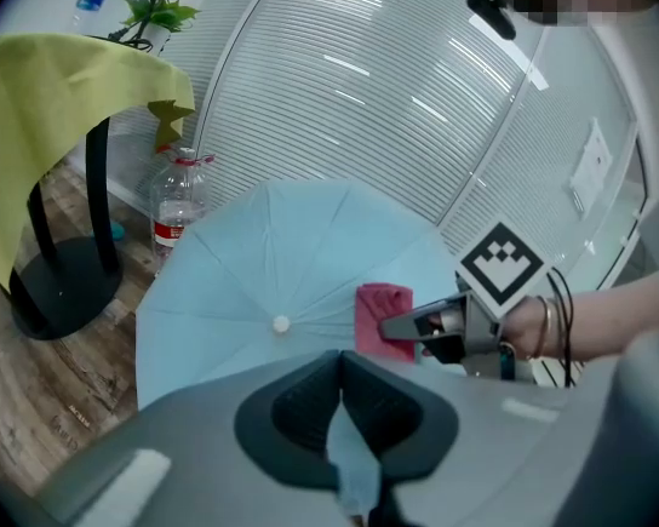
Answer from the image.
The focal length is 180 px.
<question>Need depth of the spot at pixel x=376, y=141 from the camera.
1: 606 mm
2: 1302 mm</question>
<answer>1</answer>
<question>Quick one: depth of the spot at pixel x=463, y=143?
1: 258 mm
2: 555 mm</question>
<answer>2</answer>
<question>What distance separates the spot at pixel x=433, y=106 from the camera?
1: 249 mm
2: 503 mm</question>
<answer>2</answer>
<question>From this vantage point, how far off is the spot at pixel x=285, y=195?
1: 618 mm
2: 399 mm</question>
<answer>2</answer>
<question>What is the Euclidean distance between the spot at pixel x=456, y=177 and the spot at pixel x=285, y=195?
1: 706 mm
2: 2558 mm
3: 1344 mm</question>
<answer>1</answer>
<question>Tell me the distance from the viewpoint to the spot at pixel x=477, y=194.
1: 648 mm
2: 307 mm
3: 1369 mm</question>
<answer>1</answer>
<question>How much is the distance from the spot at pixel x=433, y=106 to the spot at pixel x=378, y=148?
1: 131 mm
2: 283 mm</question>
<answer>2</answer>
